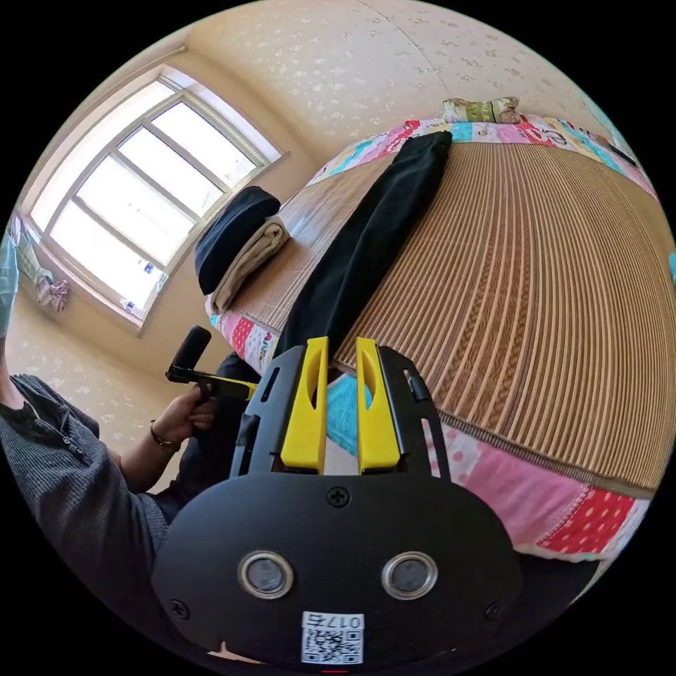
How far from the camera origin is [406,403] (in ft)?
0.256

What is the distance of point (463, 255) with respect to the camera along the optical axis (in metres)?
0.240

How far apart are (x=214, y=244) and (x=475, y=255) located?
2.333ft

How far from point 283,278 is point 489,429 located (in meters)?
0.554

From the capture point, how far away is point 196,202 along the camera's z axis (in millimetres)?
1209

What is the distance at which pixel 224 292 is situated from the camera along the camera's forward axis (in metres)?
0.647

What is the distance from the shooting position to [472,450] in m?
0.142

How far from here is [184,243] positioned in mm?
1242

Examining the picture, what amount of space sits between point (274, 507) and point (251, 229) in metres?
0.739

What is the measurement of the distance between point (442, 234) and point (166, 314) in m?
1.867

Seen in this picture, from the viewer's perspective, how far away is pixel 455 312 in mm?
215

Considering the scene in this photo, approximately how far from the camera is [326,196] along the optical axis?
71.4 centimetres

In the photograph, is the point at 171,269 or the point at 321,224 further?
the point at 171,269

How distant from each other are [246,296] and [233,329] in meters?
0.145

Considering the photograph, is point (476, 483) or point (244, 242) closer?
point (476, 483)

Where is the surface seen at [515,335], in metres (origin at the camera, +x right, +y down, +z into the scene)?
(0.190, -0.010, 0.162)

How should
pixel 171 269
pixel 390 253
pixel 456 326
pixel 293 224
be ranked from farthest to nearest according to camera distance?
pixel 171 269 > pixel 293 224 > pixel 390 253 > pixel 456 326

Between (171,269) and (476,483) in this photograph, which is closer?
(476,483)

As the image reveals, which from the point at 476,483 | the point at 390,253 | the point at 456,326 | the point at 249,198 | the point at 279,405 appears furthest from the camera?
the point at 249,198

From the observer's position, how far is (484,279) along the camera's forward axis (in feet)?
0.680

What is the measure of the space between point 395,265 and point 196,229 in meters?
1.844

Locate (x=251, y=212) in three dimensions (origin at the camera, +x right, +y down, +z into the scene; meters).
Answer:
(-0.287, -0.435, 0.531)

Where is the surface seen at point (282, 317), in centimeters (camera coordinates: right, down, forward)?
(-12.4, -5.8, 42.1)
